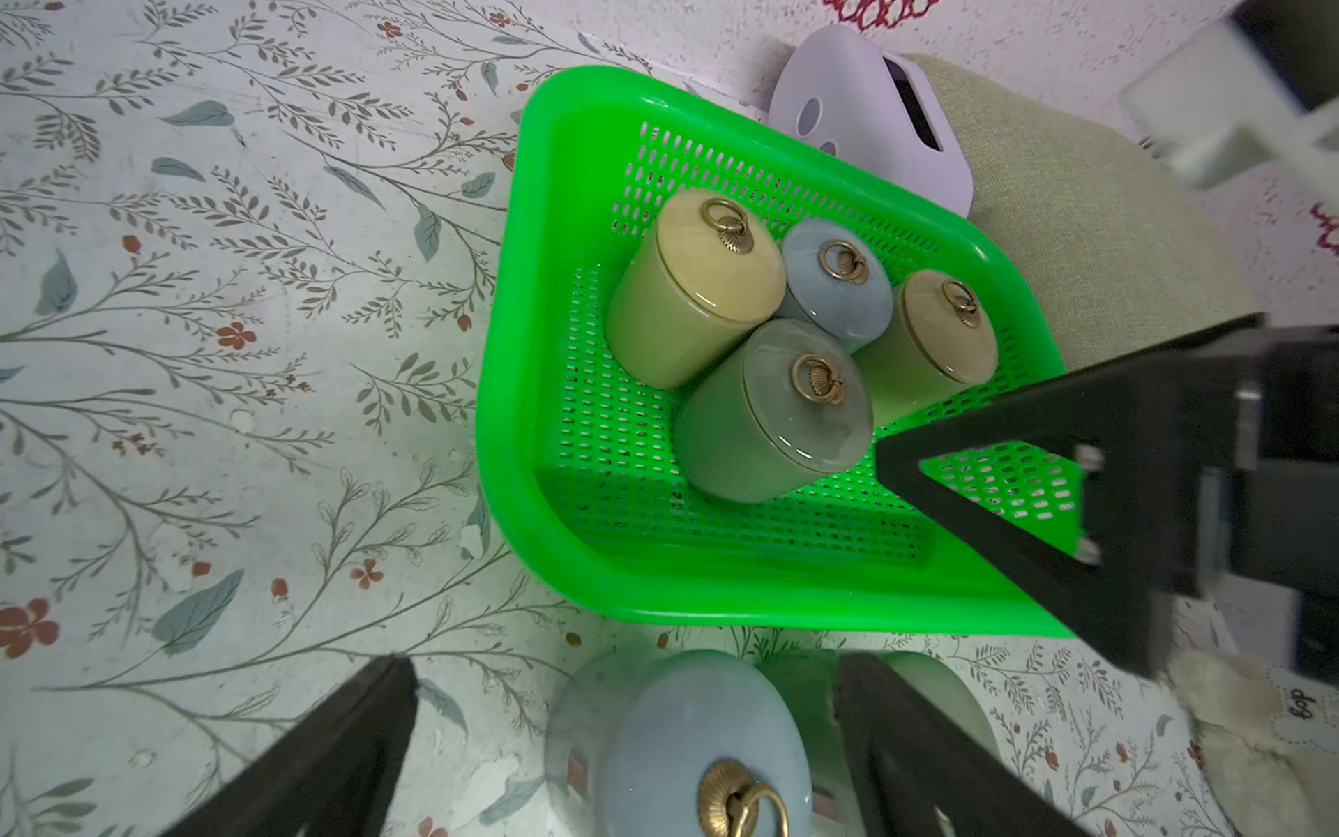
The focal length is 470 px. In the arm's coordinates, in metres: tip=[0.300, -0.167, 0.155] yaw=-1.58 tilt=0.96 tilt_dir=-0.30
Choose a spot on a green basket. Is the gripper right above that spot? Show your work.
Green basket: at (834, 559)
Spot straight below the gripper: (518, 660)
Error right in the image ≈ 0.197 m
Error up in the image ≈ 0.053 m
Image right, in the arm's axes = (cos(yaw), sin(yaw)) = (cos(-1.58), sin(-1.58)) = (-0.009, -1.000)
Image up, in the arm's axes = (-sin(yaw), cos(yaw)) = (1.000, -0.009)
Move = error right * image right + error up * image up = 0.197 * (-0.009, -1.000) + 0.053 * (1.000, -0.009) = (0.051, -0.197) m
New position = tip + move = (0.300, -0.167) + (0.051, -0.197) = (0.351, -0.364) m
Length of the move = sqrt(0.051^2 + (-0.197)^2) = 0.203 m
Lined up (within 0.02 m)? 0.203 >= 0.02, so no
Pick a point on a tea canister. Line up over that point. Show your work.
Tea canister: at (699, 289)
Spot straight below the gripper: (518, 660)
Error right in the image ≈ 0.057 m
Error up in the image ≈ 0.154 m
Image right, in the arm's axes = (cos(yaw), sin(yaw)) = (cos(-1.58), sin(-1.58)) = (-0.009, -1.000)
Image up, in the arm's axes = (-sin(yaw), cos(yaw)) = (1.000, -0.009)
Move = error right * image right + error up * image up = 0.057 * (-0.009, -1.000) + 0.154 * (1.000, -0.009) = (0.153, -0.058) m
New position = tip + move = (0.300, -0.167) + (0.153, -0.058) = (0.453, -0.225) m
Length of the move = sqrt(0.153^2 + (-0.058)^2) = 0.164 m
Lined up already (within 0.02 m)? 0.164 >= 0.02, so no
